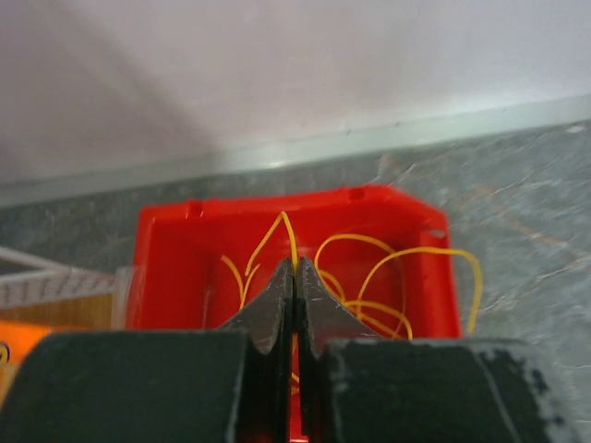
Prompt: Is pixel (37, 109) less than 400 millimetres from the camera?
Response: yes

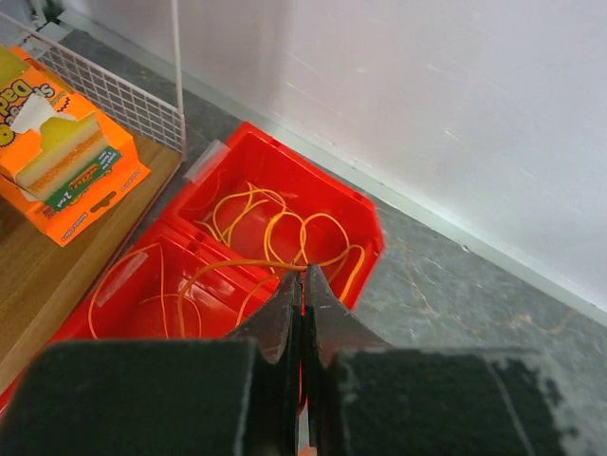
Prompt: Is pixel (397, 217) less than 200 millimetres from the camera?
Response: no

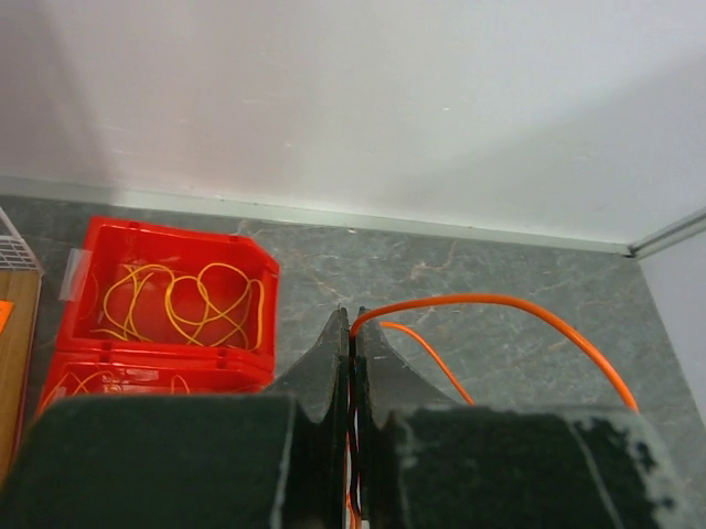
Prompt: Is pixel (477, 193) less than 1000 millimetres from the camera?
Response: yes

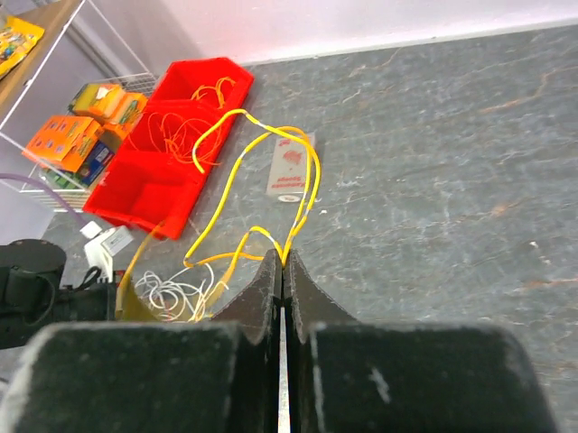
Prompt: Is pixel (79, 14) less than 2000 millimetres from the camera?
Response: yes

